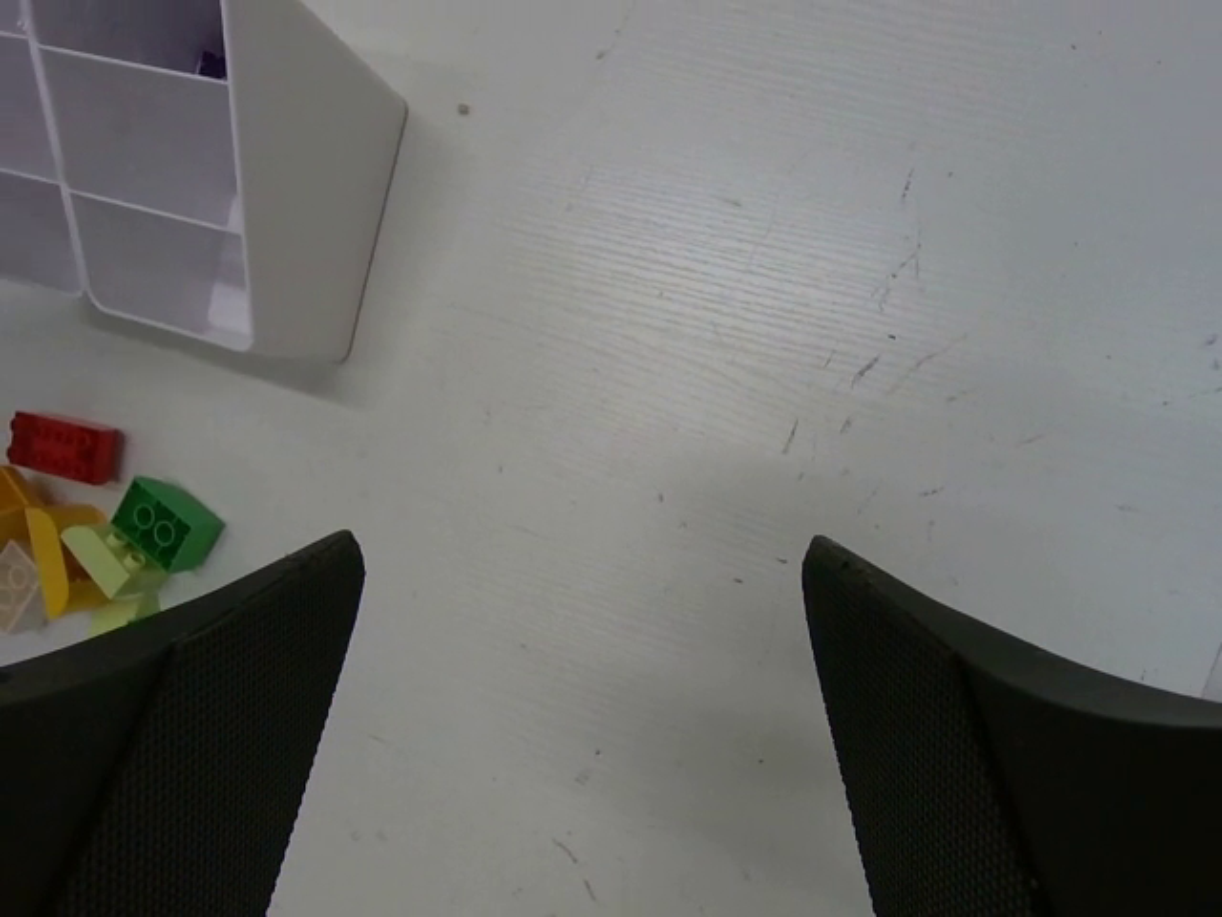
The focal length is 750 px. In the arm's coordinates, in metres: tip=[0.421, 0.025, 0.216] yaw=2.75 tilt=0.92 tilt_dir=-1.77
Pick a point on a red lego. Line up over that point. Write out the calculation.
Red lego: pixel (79, 449)
Going straight down, the gripper lands at: (706, 509)
Offset right in the image ≈ -0.345 m
Offset up in the image ≈ 0.028 m
Image right, in the arm's axes = (cos(yaw), sin(yaw)) = (cos(2.75), sin(2.75)) = (-0.924, 0.382)
Image up, in the arm's axes = (-sin(yaw), cos(yaw)) = (-0.382, -0.924)
Move = offset right × image right + offset up × image up = -0.345 × (-0.924, 0.382) + 0.028 × (-0.382, -0.924) = (0.308, -0.158) m
New position = tip + move = (0.421, 0.025) + (0.308, -0.158) = (0.729, -0.133) m
Distance to move = √(0.308² + (-0.158)²) = 0.346 m
Lined up already (within 0.02 m)? 0.346 ≥ 0.02, so no
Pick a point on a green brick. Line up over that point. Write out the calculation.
Green brick: pixel (163, 520)
Going straight down, the gripper lands at: (706, 509)
Offset right in the image ≈ -0.289 m
Offset up in the image ≈ -0.011 m
Image right, in the arm's axes = (cos(yaw), sin(yaw)) = (cos(2.75), sin(2.75)) = (-0.924, 0.382)
Image up, in the arm's axes = (-sin(yaw), cos(yaw)) = (-0.382, -0.924)
Move = offset right × image right + offset up × image up = -0.289 × (-0.924, 0.382) + (-0.011) × (-0.382, -0.924) = (0.271, -0.100) m
New position = tip + move = (0.421, 0.025) + (0.271, -0.100) = (0.692, -0.075) m
Distance to move = √(0.271² + (-0.100)²) = 0.289 m
Lined up already (within 0.02 m)? 0.289 ≥ 0.02, so no
